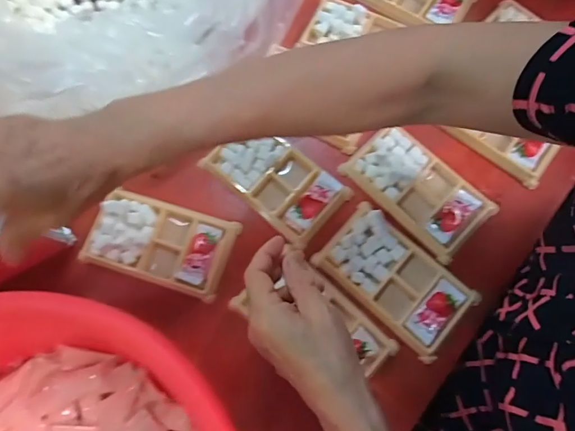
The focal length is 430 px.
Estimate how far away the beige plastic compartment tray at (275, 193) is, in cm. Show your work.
Opposite edges: (215, 147), (315, 233)
Physical size ≈ 13.1 cm
Size in pixels = √((315 − 215)² + (233 − 147)²) = 132 px
Distance from the camera = focal length × physical size ÷ size in pixels = 430 × 13.1 ÷ 132 = 42.7 cm
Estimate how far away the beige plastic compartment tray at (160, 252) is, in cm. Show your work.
Opposite edges: (94, 221), (226, 264)
Physical size ≈ 13.4 cm
Size in pixels = √((226 − 94)² + (264 − 221)²) = 139 px
Distance from the camera = focal length × physical size ÷ size in pixels = 430 × 13.4 ÷ 139 = 41.5 cm
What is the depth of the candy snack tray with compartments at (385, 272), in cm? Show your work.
Opposite edges: (340, 229), (452, 329)
Physical size ≈ 14.0 cm
Size in pixels = √((452 − 340)² + (329 − 229)²) = 150 px
Distance from the camera = focal length × physical size ÷ size in pixels = 430 × 14.0 ÷ 150 = 40.1 cm
